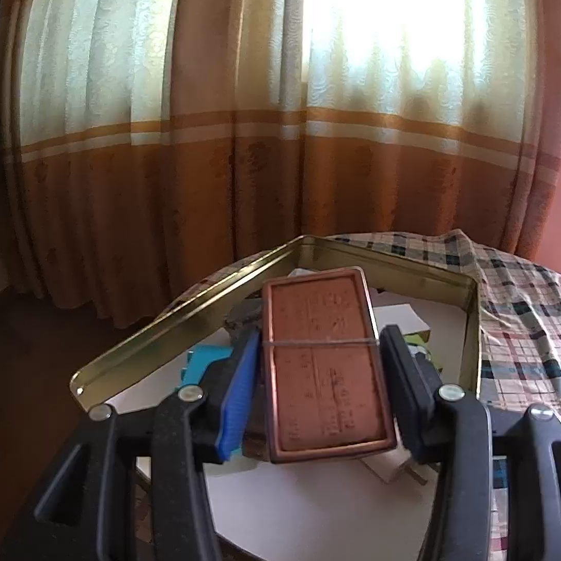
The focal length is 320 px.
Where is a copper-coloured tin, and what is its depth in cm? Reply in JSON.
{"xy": [328, 406], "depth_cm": 9.3}
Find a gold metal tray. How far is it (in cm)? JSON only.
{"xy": [199, 315], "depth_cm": 22.5}
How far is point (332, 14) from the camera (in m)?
0.55
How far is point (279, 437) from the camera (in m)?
0.09
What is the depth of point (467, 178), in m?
0.68
